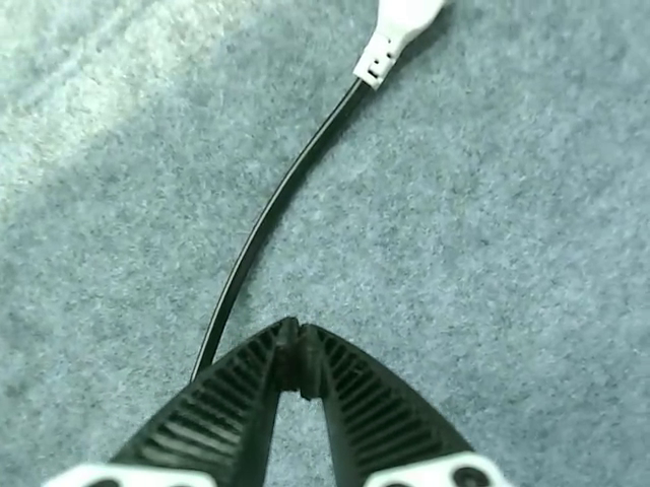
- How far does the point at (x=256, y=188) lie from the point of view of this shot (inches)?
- 6.3 inches
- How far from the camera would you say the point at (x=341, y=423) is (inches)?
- 3.6 inches
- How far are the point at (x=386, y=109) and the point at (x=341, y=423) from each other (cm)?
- 10.9 centimeters
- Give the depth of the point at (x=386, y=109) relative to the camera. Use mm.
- 160 millimeters
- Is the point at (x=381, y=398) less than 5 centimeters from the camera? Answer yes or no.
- No
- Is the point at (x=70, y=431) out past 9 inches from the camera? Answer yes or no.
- No
